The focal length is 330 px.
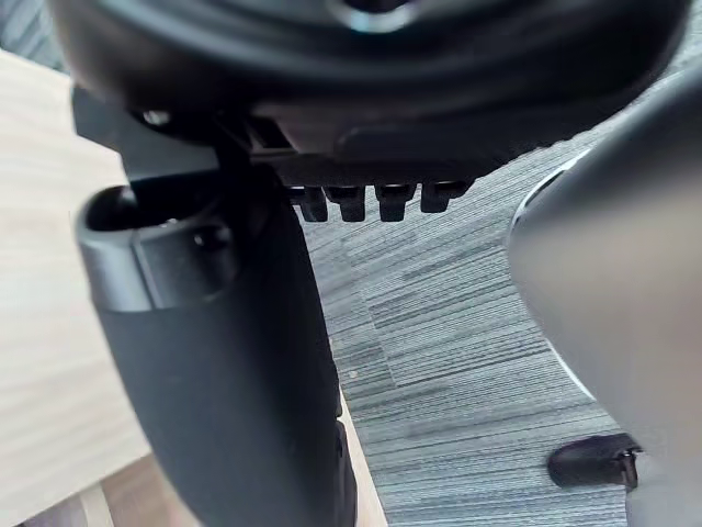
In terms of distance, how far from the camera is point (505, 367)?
0.571 metres

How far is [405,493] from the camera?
2.109 ft

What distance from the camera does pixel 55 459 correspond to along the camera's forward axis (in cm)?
25.2

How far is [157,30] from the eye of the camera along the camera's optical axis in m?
0.038

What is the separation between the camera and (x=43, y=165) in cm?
32.0

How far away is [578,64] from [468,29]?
1.6cm

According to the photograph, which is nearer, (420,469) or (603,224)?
(603,224)

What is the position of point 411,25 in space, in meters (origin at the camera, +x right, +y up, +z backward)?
(0.006, 0.029, -0.040)

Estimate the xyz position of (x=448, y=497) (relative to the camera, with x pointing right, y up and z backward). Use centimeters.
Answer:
(16.5, -42.2, -61.4)

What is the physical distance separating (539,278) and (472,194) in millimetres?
520

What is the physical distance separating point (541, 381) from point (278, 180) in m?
0.615

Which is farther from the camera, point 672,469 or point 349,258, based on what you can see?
point 349,258

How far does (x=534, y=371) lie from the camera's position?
554 mm

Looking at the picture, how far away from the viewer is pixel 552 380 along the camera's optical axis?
546mm

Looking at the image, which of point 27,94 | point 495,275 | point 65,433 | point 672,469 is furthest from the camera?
point 495,275

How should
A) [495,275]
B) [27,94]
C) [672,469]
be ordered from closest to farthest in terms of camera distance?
[672,469], [27,94], [495,275]

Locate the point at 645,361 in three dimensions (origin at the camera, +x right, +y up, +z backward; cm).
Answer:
(7.2, -2.3, -8.3)

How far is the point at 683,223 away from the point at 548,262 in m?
0.030

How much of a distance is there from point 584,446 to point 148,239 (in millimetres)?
682

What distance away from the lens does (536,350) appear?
552mm

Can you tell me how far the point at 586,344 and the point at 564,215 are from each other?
0.037 metres

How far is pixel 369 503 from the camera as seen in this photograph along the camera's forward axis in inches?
25.31

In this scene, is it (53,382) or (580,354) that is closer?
(580,354)
